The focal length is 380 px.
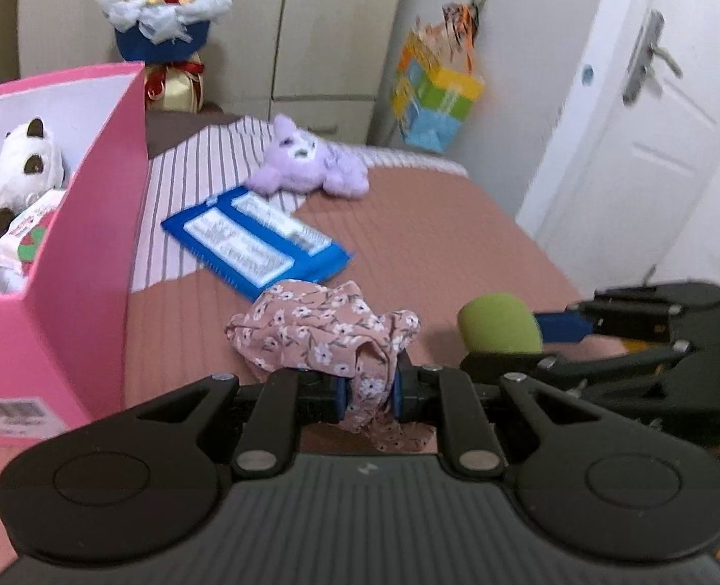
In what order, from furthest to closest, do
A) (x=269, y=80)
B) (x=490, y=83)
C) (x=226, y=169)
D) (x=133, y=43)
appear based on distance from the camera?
(x=269, y=80)
(x=490, y=83)
(x=133, y=43)
(x=226, y=169)

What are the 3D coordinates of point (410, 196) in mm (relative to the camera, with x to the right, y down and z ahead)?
(52, -99, 382)

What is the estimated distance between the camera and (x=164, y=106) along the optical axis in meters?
0.63

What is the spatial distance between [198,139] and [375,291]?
0.881 ft

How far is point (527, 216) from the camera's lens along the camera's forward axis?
717 millimetres

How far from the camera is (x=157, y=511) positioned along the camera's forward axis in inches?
1.83

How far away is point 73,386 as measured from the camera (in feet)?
0.36

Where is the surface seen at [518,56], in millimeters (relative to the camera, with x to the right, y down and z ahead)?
(312, -456, 592)

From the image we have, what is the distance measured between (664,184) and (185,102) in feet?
4.11

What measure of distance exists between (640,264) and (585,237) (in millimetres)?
491

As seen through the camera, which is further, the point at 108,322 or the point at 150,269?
the point at 150,269

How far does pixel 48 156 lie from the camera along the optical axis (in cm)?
22.0

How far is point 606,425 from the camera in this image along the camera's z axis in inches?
2.50

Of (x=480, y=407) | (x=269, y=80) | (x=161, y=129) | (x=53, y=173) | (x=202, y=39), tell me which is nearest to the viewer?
(x=480, y=407)

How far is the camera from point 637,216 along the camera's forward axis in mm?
862

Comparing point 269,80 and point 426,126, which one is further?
point 269,80

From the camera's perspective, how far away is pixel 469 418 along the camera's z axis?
0.250 feet

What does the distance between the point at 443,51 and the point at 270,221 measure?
0.66m

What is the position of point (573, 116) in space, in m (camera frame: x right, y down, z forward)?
(0.390, -0.312, 0.559)

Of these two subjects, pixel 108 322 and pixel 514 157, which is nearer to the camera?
pixel 108 322

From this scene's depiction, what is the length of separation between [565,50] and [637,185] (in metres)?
0.47

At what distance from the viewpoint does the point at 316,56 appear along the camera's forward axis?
2.967 feet

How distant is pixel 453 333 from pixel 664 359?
0.15 metres
